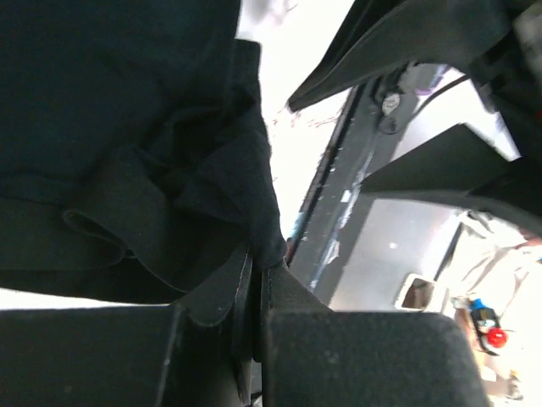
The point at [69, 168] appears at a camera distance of 0.194 m.
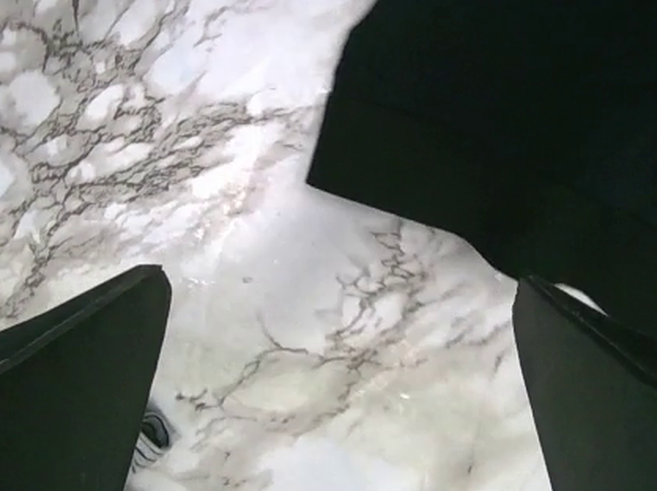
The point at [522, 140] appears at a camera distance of 0.231 m.
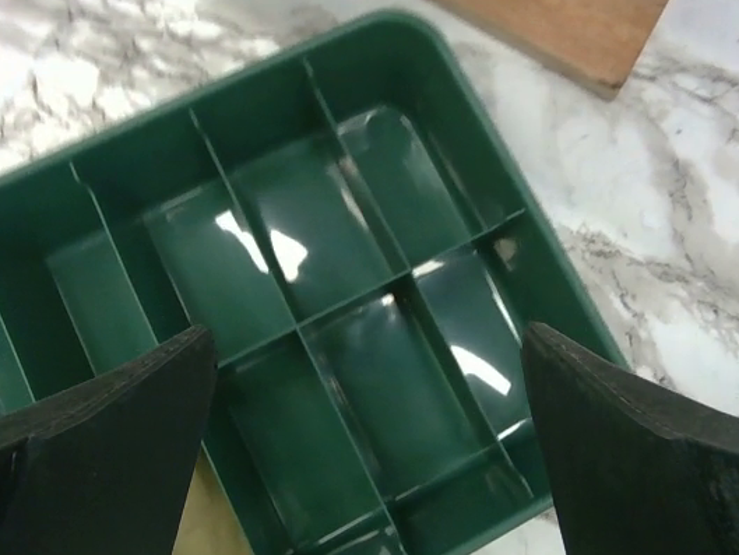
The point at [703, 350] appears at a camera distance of 0.325 m.
